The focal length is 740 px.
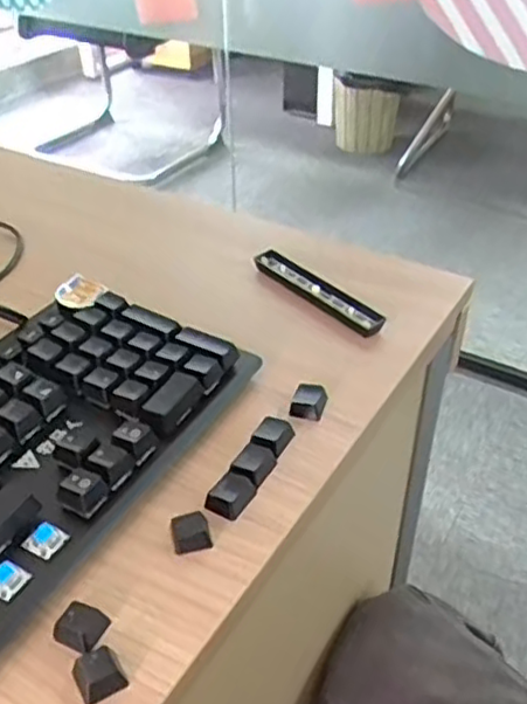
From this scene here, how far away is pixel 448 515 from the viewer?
1.363m

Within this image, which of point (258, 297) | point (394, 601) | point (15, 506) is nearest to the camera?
point (15, 506)

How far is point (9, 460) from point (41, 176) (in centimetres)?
38.6

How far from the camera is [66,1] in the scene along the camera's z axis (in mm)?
1794

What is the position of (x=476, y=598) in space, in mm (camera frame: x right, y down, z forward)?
(361, 417, 1234)

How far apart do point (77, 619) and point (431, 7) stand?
4.255 ft

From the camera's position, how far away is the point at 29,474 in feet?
1.169

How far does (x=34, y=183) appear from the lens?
67.0 centimetres

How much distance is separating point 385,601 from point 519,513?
34.18 inches

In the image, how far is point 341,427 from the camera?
0.411m

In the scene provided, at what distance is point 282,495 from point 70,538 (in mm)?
104

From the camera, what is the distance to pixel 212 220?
1.910ft

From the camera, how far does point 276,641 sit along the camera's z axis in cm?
65.9

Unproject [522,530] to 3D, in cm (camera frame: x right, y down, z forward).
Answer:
(47.2, 32.5, 132.6)

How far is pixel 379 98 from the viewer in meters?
2.645

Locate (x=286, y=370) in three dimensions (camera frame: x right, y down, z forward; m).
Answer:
(0.014, 0.011, 0.454)

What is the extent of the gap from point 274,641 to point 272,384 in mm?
322

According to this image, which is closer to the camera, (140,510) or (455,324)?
(140,510)

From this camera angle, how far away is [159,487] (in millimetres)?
375

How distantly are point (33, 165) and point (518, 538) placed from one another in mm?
1044

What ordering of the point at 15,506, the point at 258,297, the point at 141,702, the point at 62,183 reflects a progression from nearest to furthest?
the point at 141,702 < the point at 15,506 < the point at 258,297 < the point at 62,183

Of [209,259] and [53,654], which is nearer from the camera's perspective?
[53,654]

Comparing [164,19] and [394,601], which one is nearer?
[394,601]
